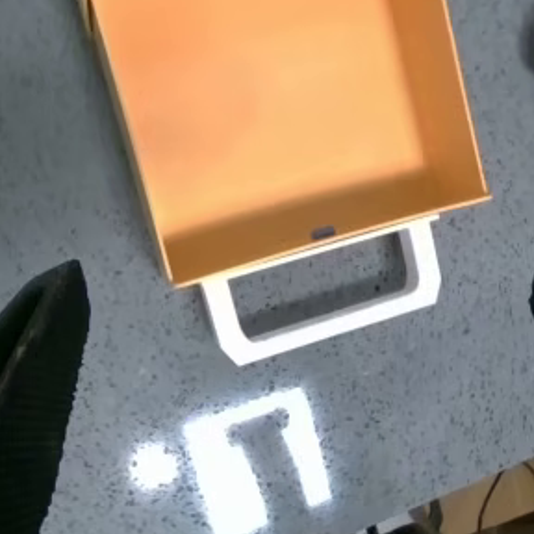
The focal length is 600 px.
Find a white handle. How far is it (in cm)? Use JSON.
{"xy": [247, 349], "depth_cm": 35.3}
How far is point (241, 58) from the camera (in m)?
0.374
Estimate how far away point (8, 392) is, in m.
0.083
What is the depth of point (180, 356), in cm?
37.7
